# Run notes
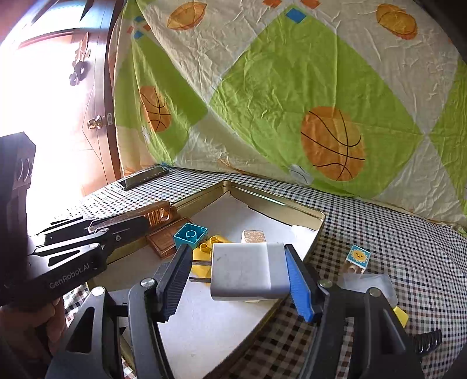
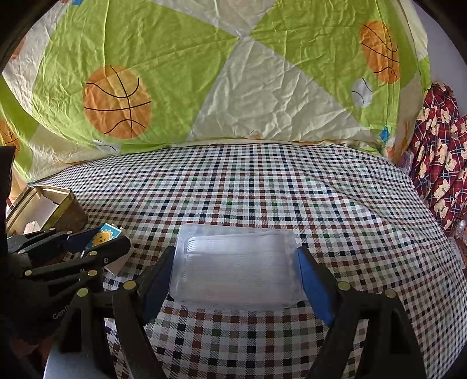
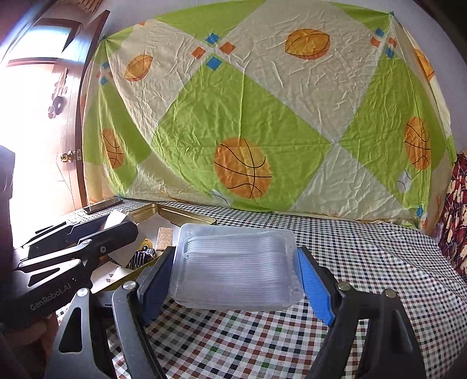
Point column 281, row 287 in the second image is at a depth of 9.5 centimeters.
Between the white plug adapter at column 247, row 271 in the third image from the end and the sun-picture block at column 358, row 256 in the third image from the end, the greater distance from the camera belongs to the sun-picture block.
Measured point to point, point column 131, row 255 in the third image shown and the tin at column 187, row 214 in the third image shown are 24.8 centimeters apart.
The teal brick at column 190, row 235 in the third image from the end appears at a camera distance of 21.4 centimeters.
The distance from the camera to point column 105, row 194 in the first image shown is 40.6 centimeters.
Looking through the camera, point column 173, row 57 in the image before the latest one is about 20.7 centimeters away.
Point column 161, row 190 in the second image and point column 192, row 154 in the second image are 10.4 centimeters apart.
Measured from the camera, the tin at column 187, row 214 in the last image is 38.1 centimeters away.
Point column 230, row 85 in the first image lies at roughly 35.7 centimeters from the camera.
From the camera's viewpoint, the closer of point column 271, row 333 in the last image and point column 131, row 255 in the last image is point column 131, row 255 in the last image.
